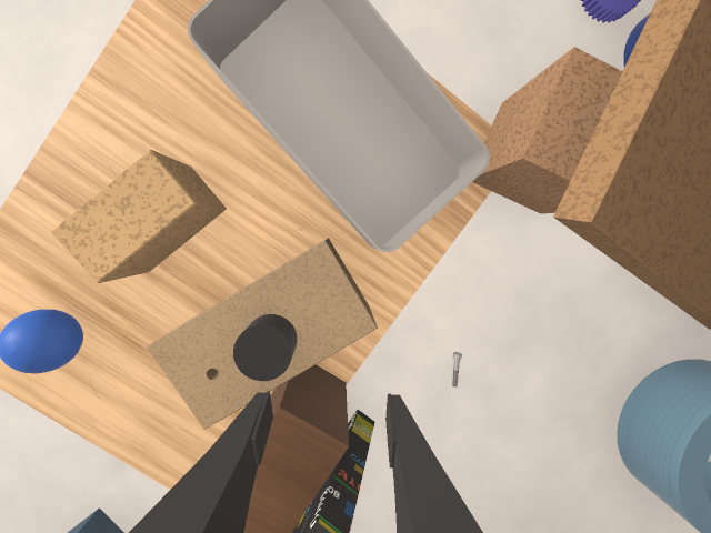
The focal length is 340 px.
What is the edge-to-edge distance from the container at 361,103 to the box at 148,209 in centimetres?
5
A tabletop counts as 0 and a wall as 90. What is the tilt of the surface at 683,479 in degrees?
3
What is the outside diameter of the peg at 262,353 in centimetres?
3
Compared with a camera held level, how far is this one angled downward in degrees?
83
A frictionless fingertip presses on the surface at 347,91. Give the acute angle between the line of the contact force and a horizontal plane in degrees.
90
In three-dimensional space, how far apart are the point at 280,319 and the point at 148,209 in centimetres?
9
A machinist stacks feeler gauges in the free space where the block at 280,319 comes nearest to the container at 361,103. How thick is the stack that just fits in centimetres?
2
